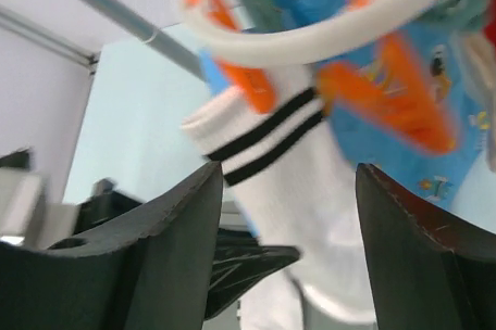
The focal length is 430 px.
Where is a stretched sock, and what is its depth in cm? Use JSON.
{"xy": [270, 313], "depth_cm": 52.1}
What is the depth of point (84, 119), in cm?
89.8
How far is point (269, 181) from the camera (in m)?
0.247
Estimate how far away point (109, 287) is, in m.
0.065
